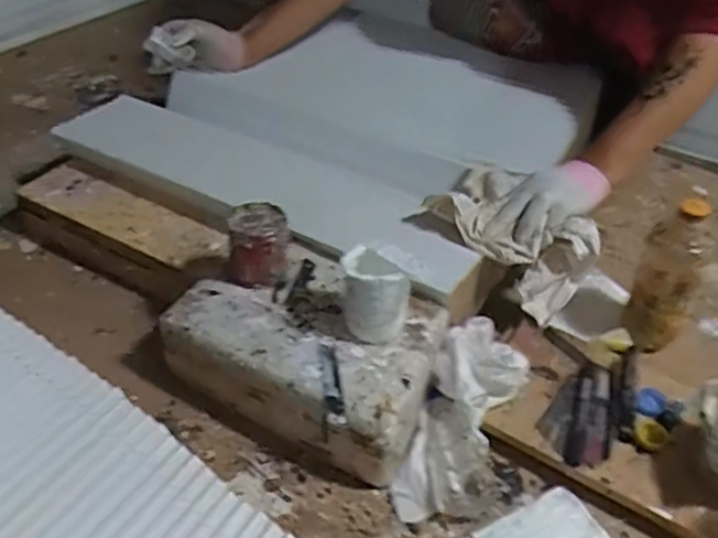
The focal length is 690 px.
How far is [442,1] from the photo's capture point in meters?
1.206

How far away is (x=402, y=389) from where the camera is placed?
2.206ft

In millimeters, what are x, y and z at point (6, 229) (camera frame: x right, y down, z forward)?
(-475, -53, 932)

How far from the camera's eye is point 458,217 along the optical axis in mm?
805

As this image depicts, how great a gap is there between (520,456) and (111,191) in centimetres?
62.6

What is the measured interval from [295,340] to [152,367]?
0.176 metres

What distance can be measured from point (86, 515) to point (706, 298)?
0.785m

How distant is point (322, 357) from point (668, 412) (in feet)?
1.238

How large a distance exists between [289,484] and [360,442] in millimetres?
92

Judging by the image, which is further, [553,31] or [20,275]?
[553,31]

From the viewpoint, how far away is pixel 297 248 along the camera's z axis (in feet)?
2.681

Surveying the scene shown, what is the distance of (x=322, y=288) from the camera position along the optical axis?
770 millimetres

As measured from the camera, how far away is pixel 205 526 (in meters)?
0.530

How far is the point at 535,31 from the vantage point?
46.18 inches

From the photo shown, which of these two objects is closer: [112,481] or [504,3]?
[112,481]

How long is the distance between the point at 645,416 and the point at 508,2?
2.384ft

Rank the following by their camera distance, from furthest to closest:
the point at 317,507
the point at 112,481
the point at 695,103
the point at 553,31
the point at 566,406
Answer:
the point at 553,31 → the point at 695,103 → the point at 566,406 → the point at 317,507 → the point at 112,481

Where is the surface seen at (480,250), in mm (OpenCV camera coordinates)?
(140, -21, 795)

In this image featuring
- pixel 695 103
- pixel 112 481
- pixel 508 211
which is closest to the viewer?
pixel 112 481

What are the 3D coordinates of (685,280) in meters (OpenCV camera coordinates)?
(0.373, 0.013, 0.791)

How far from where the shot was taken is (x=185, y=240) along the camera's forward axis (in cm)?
84.4

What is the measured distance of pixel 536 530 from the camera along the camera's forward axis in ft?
2.181

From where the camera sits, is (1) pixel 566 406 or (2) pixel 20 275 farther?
(2) pixel 20 275
